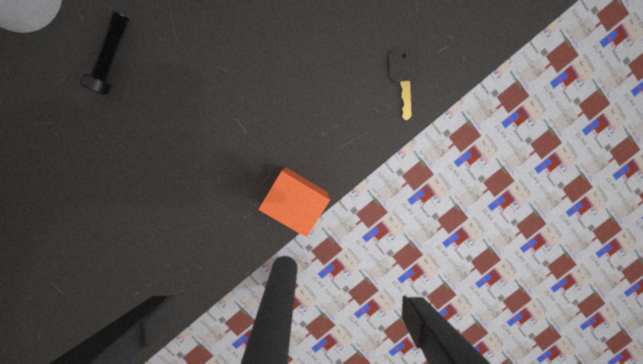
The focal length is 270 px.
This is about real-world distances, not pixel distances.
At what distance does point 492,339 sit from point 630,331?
54.3 cm

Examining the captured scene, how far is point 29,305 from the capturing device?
9.88 inches

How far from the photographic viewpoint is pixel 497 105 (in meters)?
0.911

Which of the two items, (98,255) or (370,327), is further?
(370,327)

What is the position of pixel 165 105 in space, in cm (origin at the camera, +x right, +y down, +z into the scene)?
(-13.4, -6.6, 23.3)

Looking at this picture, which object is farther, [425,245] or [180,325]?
[425,245]

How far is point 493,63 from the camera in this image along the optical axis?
0.786 feet

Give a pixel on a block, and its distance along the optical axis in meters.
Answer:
(295, 202), 0.210 meters

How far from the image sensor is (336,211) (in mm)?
935

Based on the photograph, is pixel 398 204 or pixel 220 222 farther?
pixel 398 204

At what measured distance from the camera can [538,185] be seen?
3.123 feet

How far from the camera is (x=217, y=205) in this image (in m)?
0.246

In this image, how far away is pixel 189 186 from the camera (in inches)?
9.56

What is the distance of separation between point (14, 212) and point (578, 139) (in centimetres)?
136.6

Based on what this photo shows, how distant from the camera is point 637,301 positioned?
102.5cm

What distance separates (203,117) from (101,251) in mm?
155

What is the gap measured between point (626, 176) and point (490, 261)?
563mm

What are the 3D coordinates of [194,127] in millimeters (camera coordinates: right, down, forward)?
(-111, -48, 236)

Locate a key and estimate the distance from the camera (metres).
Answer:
(404, 74), 0.235 metres

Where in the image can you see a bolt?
(106, 55)
